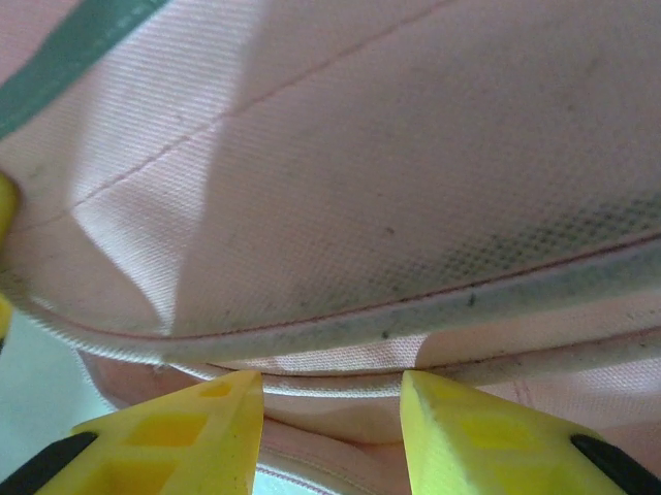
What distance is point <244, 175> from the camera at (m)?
0.079
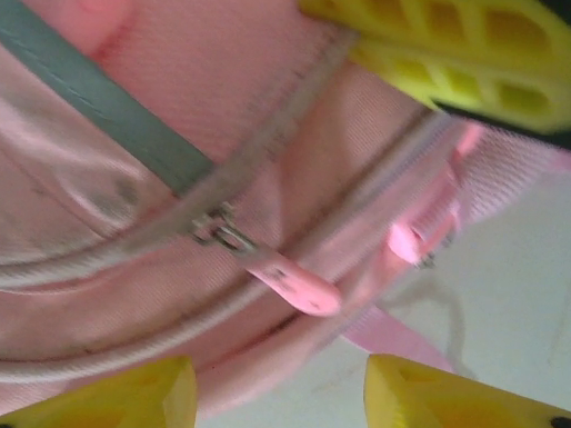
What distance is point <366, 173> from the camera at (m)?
0.119
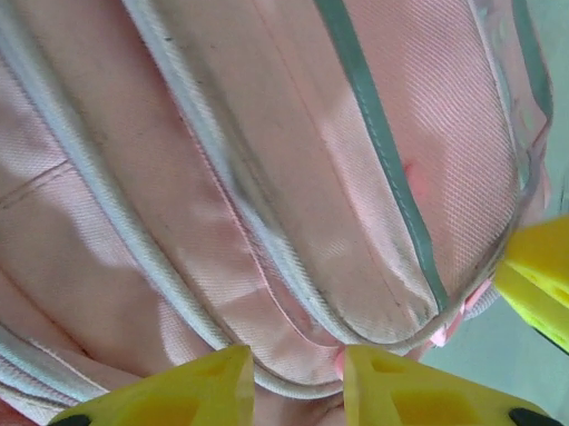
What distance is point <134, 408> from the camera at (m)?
0.069
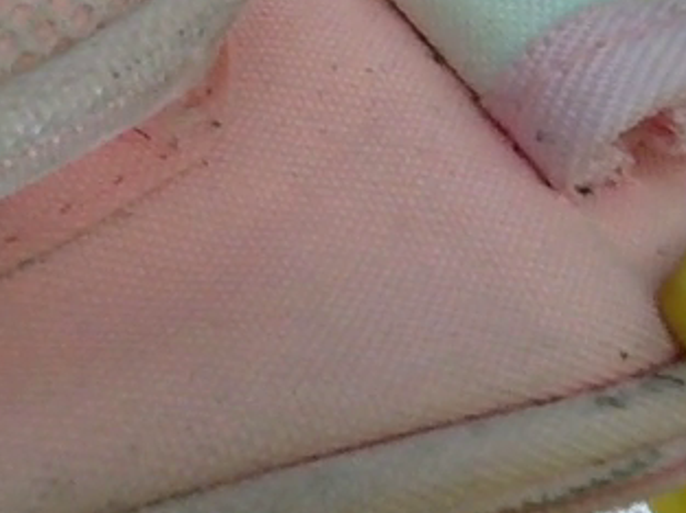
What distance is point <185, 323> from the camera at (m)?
0.064
